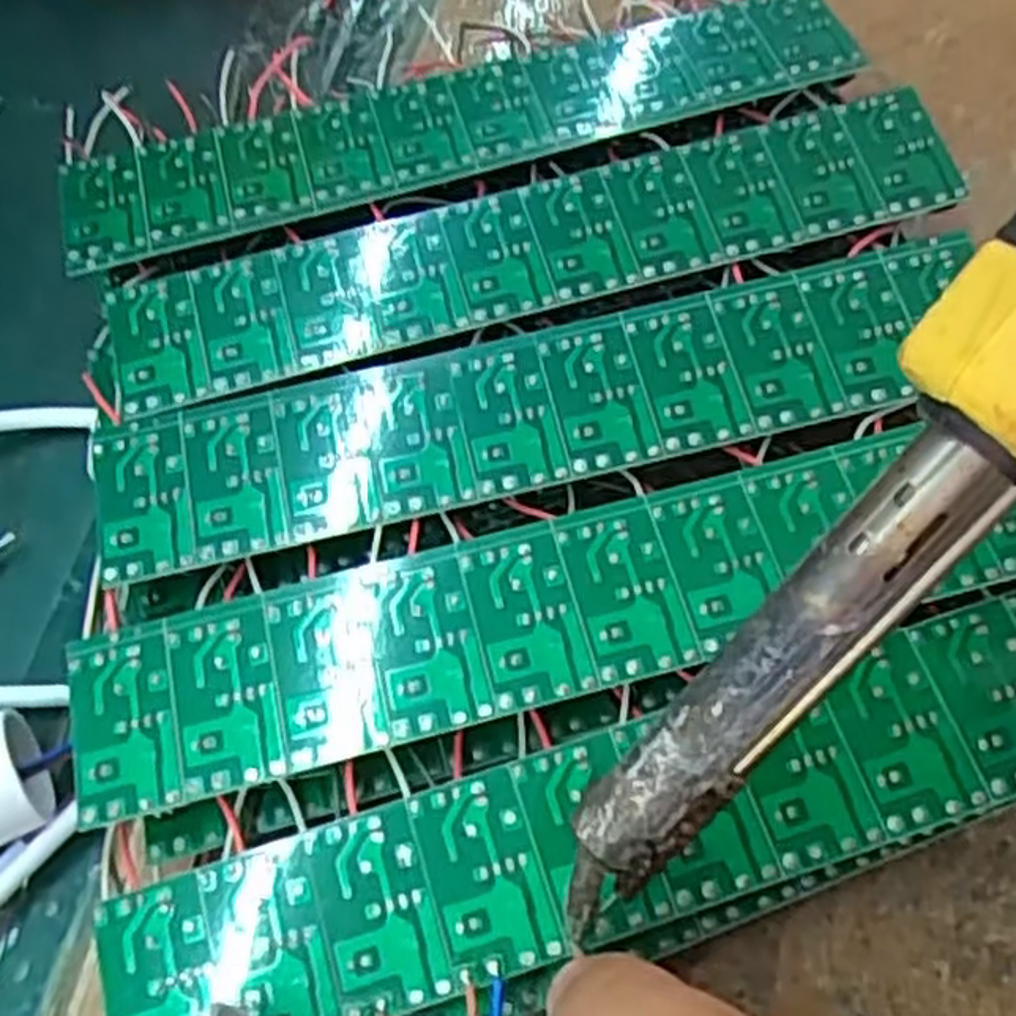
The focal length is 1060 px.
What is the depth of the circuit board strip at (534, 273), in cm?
25.2
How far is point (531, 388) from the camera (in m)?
0.232
